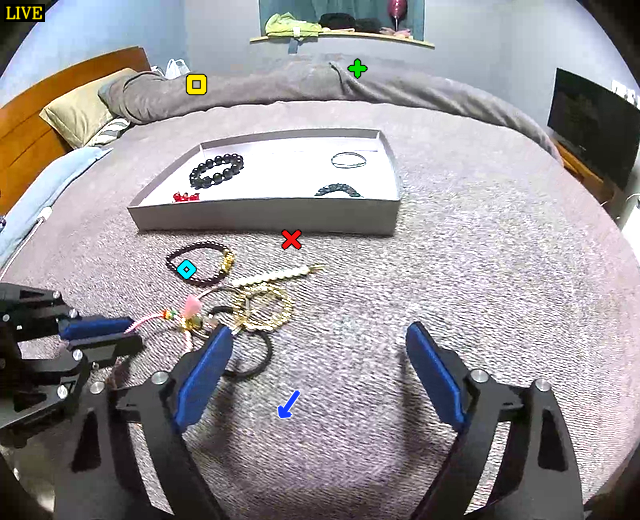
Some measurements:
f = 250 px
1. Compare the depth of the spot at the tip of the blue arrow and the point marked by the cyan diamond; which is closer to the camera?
Looking at the spot at the tip of the blue arrow and the point marked by the cyan diamond, what sits nearer the lens is the spot at the tip of the blue arrow.
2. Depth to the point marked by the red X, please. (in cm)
Seen from the camera, the point marked by the red X lies at a depth of 21.0 cm.
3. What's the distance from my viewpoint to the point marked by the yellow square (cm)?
The point marked by the yellow square sits 71.1 cm from the camera.
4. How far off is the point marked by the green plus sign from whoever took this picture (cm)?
The depth of the point marked by the green plus sign is 58.3 cm.
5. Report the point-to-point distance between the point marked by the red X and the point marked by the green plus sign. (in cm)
In the real scene, the point marked by the red X and the point marked by the green plus sign are separated by 71.0 cm, point to point.
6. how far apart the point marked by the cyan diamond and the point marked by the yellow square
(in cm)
From the point marked by the cyan diamond to the point marked by the yellow square it is 96.6 cm.
